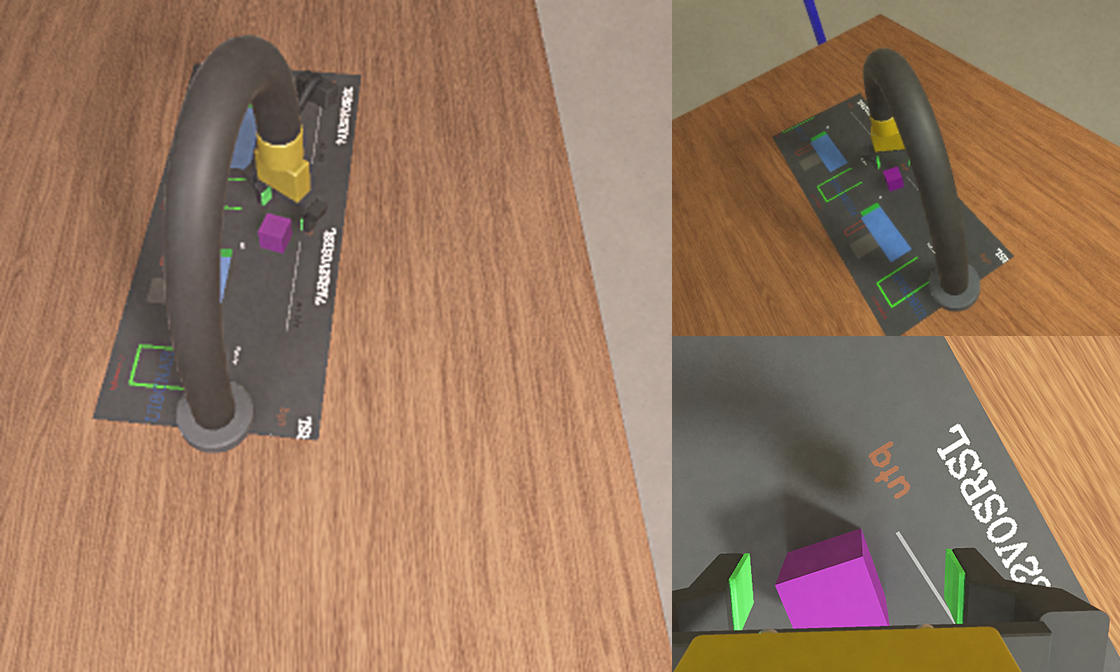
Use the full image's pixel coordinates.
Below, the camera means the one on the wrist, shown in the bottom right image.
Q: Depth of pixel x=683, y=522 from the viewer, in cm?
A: Approximately 19.4 cm.
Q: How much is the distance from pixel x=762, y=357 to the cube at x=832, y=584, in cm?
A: Roughly 9.2 cm.
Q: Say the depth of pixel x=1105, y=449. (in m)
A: 0.204 m, roughly.
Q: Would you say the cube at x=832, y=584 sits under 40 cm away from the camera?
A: yes
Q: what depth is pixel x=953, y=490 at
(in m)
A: 0.201 m from the camera.
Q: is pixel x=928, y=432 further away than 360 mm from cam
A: no
